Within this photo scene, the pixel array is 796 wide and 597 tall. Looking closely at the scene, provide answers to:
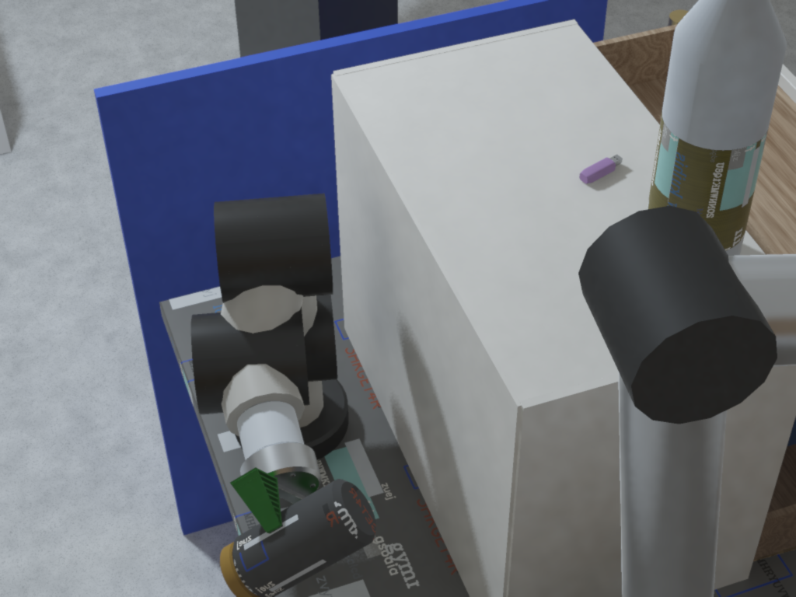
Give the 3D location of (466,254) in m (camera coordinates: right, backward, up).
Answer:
(0.062, -1.263, 0.040)

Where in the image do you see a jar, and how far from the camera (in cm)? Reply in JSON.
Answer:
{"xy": [299, 542], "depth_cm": 125.8}

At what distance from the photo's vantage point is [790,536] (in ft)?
4.811

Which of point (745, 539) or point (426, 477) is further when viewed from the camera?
point (426, 477)

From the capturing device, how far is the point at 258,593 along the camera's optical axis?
1.284 meters

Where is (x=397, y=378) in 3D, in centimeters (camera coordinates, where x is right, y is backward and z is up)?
(0.0, -152.3, -8.9)

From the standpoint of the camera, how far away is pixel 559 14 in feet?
6.422

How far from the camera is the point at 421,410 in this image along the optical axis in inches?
57.14

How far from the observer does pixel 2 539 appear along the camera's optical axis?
244.1 centimetres

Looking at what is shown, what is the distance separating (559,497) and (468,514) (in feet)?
0.524

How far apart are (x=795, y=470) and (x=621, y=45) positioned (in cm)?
51.7

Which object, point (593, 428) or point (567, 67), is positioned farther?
point (567, 67)

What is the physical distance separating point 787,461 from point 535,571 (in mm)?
410

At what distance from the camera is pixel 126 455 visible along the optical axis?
101.31 inches

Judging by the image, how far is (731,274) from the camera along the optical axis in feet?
2.806

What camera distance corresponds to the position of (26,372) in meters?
2.726

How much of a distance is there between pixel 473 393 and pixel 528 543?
0.493ft

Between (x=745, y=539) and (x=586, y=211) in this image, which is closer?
(x=586, y=211)
